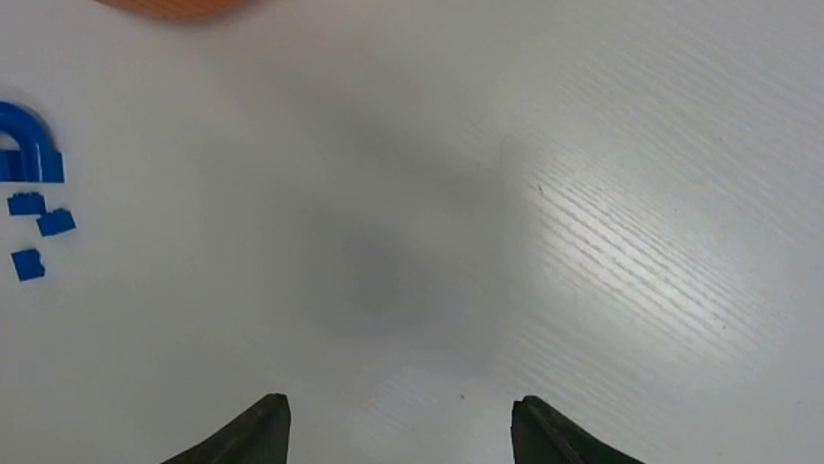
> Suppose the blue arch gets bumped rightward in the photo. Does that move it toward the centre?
Yes
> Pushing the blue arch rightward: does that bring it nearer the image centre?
Yes
